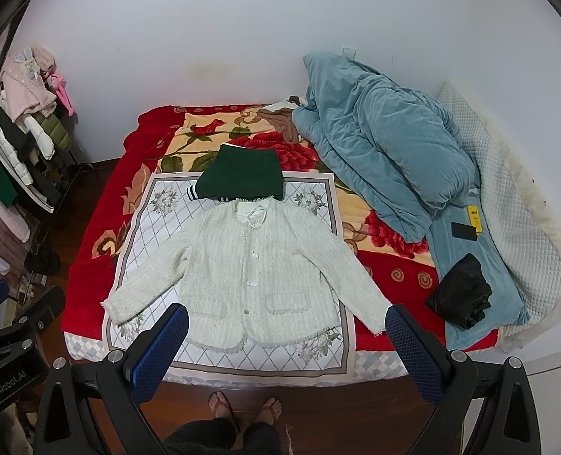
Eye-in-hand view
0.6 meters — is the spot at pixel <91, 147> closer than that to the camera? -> No
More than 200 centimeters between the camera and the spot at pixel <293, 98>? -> No
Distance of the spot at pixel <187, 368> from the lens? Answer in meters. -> 0.503 meters
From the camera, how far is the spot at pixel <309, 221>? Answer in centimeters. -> 73.4 centimeters
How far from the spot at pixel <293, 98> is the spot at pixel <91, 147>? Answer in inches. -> 62.0 inches
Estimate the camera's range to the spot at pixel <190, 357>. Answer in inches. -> 20.1 inches
